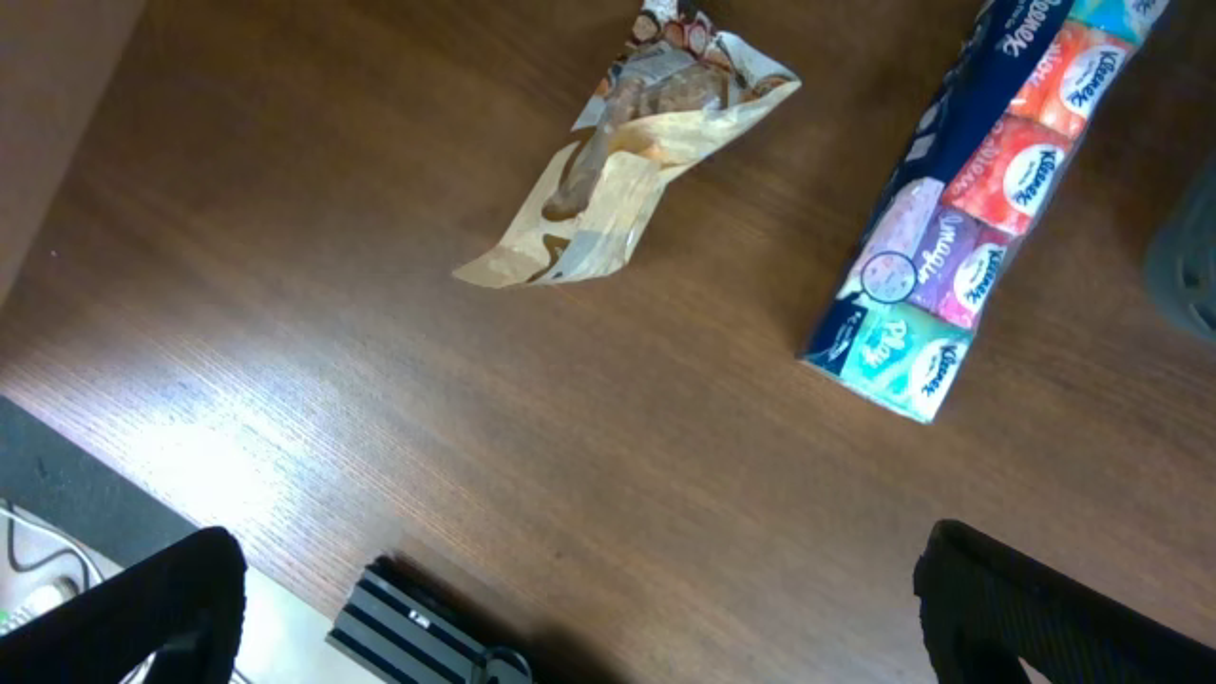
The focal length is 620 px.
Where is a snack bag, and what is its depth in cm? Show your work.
Pixel: (690, 88)
Endpoints: (554, 282), (729, 33)
Span in pixels = sqrt((729 - 554)^2 + (282 - 33)^2) = 304 px
Physical span: about 16.7 cm
Depth = focal length * physical span / span in pixels = 620 * 16.7 / 304 = 34.1 cm
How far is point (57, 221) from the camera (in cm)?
46.2
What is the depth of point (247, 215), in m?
0.44
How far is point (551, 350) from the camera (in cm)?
40.8
